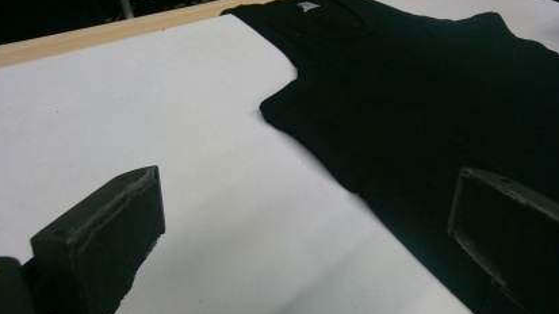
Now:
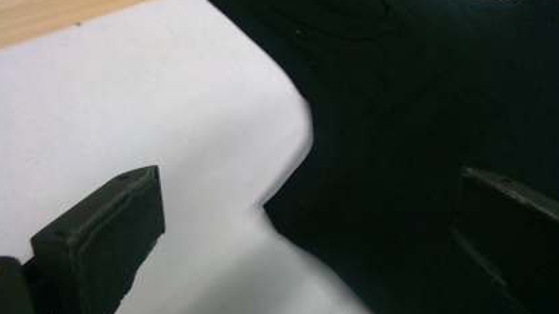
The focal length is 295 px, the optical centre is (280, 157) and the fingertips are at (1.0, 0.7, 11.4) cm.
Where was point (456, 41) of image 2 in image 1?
[412, 42]
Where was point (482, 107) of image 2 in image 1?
[422, 76]
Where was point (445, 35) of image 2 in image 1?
[404, 39]
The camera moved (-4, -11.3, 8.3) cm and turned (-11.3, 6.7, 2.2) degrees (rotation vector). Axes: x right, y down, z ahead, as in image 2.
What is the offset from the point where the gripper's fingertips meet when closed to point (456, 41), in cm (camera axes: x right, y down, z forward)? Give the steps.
Same point in image 1: (412, 42)
Lens distortion: small
Corrected for the turn = (412, 42) rotated by (11.3, -6.7, -2.2) degrees = (378, -29)
Disparity in x = 378 - 456 = -78 px
Pixels from centre = 378 - 280 = 98 px
Depth = (focal length * move right - pixels from centre * move ahead) / disparity = (295 * (-4) - 98 * 8.3) / (-78) = (-1180 - 813.4) / (-78) = -1993.4 / (-78) = 25.6 cm
Right of the camera: about 15.5 cm
Down from the camera: about -10.2 cm
From the fingertips = (right, down, depth) - fingertips = (15.5, -10.2, 25.6) - (1.0, 0.7, 11.4) = (14.5, -10.9, 14.2) cm
If I closed now, would that point be between the fingertips? no
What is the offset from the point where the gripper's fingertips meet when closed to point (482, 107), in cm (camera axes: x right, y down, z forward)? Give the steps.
Same point in image 1: (422, 76)
Lens distortion: small
Corrected for the turn = (422, 76) rotated by (11.3, -6.7, -2.2) degrees = (386, 10)
Disparity in y = 10 - 107 = -97 px
Pixels from centre = 10 - 157 = -147 px
Depth = (focal length * move down - pixels from centre * move ahead) / disparity = (295 * (-11.3) - (-147) * 8.3) / (-97) = (-3333.5 - (-1220.1)) / (-97) = -2113.4 / (-97) = 21.8 cm
Right of the camera: about 15.1 cm
Down from the camera: about -3.7 cm
From the fingertips = (right, down, depth) - fingertips = (15.1, -3.7, 21.8) - (1.0, 0.7, 11.4) = (14.1, -4.4, 10.4) cm
If I closed now, would that point be between the fingertips? no
